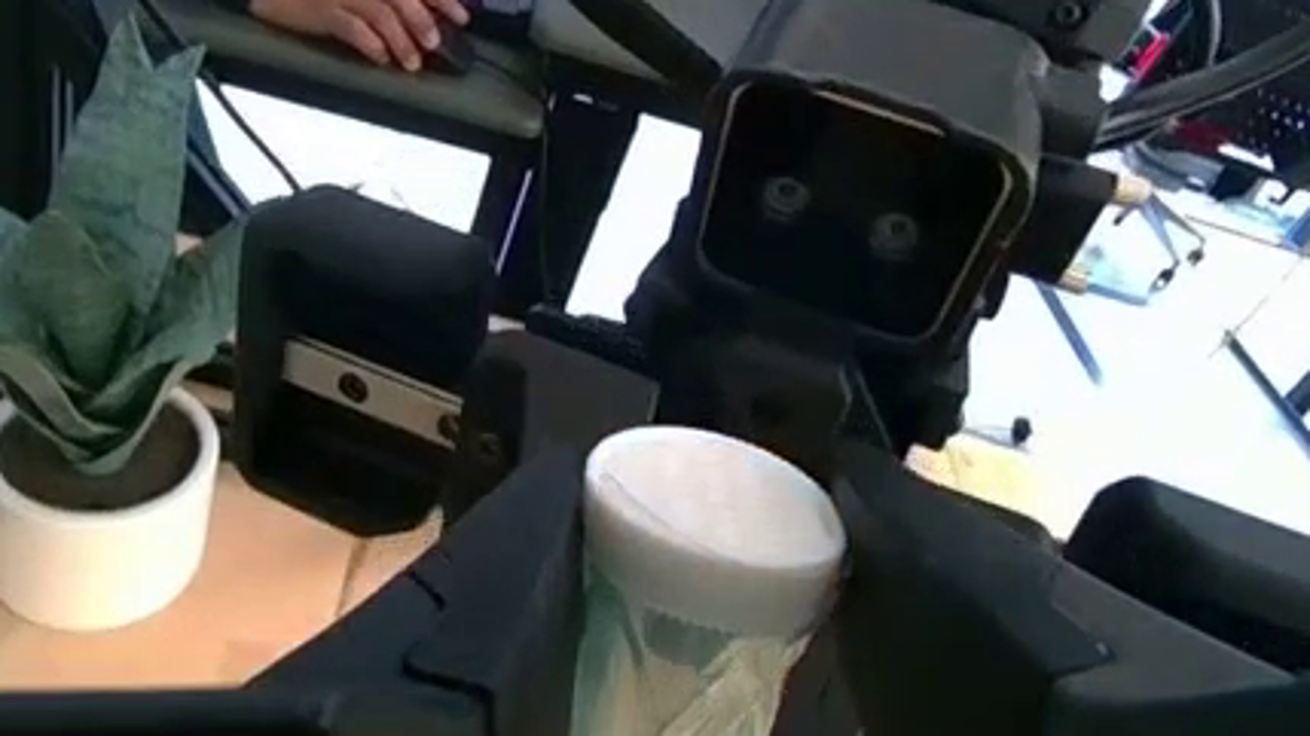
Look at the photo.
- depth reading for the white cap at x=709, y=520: 9 cm.
